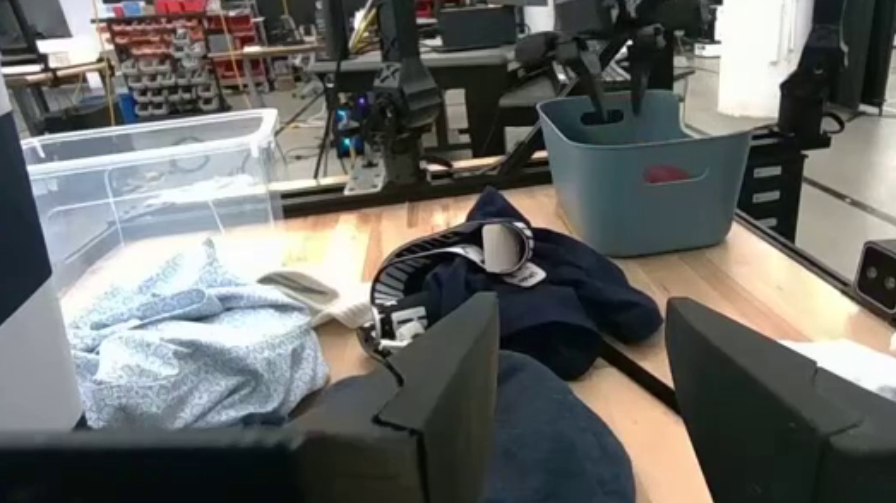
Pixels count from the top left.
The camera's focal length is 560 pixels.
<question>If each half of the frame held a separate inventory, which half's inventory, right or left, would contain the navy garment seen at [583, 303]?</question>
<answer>Right.</answer>
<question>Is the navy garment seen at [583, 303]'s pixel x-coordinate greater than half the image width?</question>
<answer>Yes.</answer>
